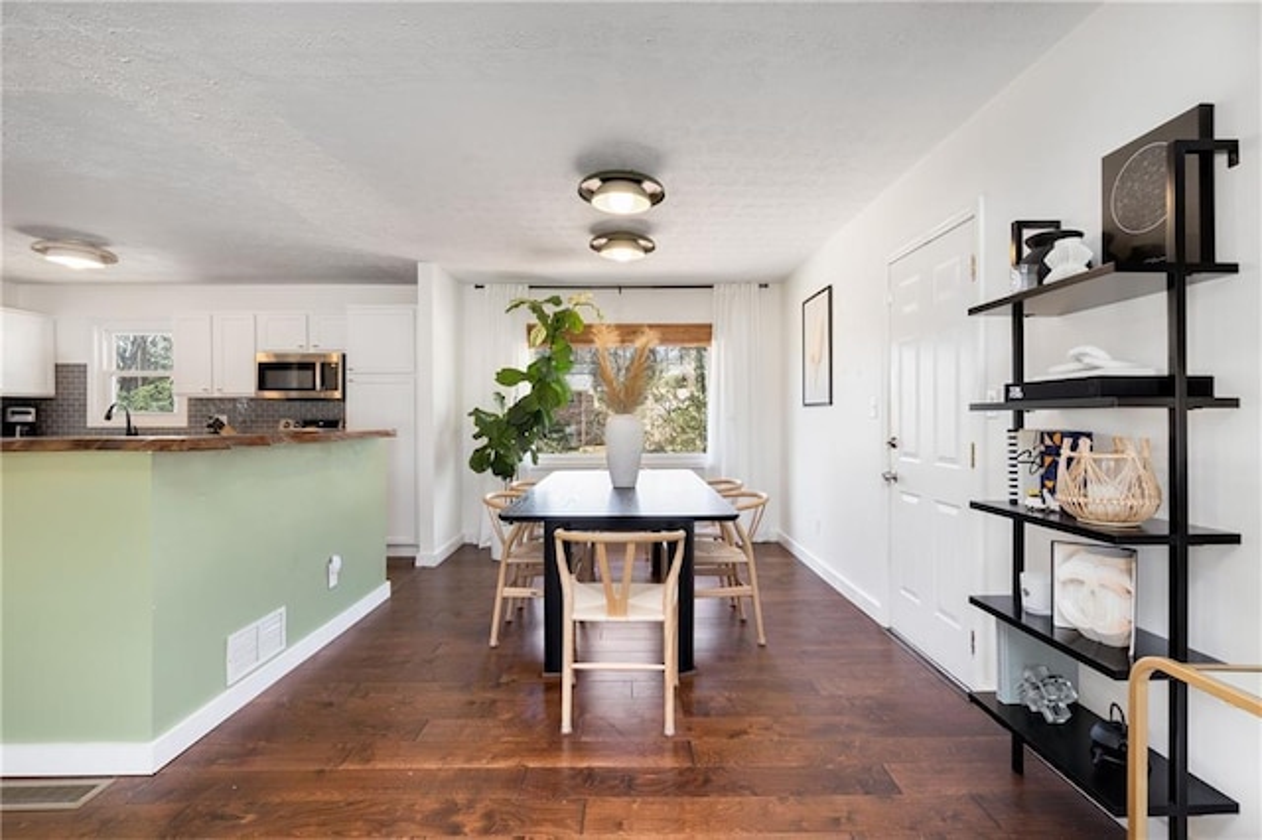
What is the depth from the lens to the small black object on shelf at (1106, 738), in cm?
163.0
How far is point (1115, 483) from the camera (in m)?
1.530
